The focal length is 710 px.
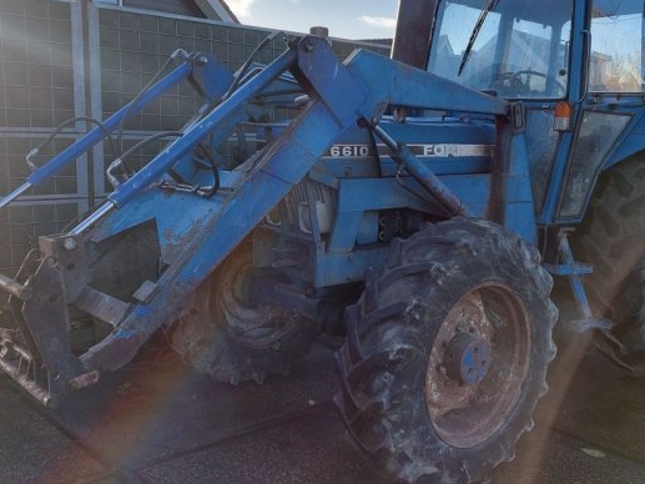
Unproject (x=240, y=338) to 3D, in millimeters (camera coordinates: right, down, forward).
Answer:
(-483, 571, 4305)

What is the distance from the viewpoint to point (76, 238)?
9.52 ft

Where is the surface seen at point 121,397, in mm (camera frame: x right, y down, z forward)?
(-1195, 927, 4420)

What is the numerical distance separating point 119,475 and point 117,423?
2.02 feet

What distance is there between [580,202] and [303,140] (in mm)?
1970

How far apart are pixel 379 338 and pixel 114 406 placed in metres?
2.06

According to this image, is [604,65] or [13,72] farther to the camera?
[13,72]

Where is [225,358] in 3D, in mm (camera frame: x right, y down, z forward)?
(-564, 681, 4260)

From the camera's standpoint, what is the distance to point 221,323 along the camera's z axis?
4.25 meters

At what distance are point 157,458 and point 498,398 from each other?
170cm

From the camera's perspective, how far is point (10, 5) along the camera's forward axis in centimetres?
562

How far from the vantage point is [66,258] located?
287 centimetres

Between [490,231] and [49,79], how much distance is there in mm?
4114

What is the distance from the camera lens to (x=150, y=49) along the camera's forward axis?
6.30 meters

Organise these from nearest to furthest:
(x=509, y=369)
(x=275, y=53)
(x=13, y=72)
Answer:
(x=509, y=369), (x=13, y=72), (x=275, y=53)

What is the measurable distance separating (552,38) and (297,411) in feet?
8.58

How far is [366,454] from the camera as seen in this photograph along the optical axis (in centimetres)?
293

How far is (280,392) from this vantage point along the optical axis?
443cm

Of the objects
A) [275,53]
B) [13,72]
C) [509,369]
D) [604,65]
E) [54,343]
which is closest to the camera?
[54,343]

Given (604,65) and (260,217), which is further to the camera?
(604,65)

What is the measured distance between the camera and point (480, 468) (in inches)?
126

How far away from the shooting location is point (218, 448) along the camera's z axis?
12.2ft
